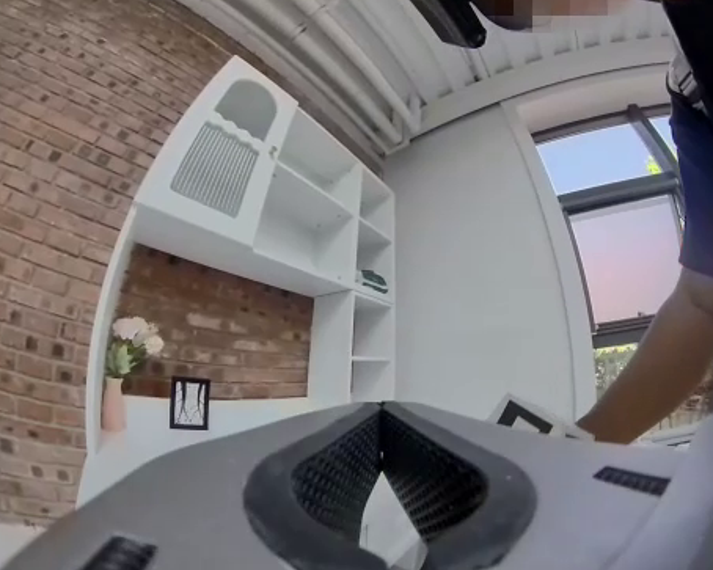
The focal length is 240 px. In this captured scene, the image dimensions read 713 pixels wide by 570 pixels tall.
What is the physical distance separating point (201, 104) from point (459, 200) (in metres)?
1.40

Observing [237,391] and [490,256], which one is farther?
[490,256]

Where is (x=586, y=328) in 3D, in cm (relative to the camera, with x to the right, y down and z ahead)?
(103.1, 20.8, 77.7)

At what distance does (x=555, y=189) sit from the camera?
1.23 meters

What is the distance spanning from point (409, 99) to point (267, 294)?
1.89m

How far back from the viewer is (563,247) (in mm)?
921

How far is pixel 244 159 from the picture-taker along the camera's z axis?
633 mm

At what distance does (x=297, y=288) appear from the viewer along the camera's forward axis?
956 millimetres

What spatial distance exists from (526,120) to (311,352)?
6.977 ft

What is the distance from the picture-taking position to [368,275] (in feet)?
3.49

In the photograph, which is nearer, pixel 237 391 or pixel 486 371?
pixel 237 391

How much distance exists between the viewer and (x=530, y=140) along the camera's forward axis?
1.14 meters

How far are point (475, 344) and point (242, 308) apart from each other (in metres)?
1.09

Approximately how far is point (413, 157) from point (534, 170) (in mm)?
949

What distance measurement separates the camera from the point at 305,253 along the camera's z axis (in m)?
1.09

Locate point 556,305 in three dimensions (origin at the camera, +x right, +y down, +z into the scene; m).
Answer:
(0.937, 0.102, 0.887)

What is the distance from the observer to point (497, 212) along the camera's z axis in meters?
1.19

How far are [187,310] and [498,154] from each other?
6.108 feet

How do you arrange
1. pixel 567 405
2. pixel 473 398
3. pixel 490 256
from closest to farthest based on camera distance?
pixel 567 405 < pixel 473 398 < pixel 490 256

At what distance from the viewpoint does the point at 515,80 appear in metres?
1.18

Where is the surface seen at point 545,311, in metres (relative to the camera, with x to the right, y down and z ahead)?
(0.891, 0.132, 0.914)

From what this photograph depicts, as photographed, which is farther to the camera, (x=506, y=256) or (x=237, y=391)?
(x=506, y=256)

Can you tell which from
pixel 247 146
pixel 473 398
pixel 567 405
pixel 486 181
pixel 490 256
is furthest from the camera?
pixel 486 181
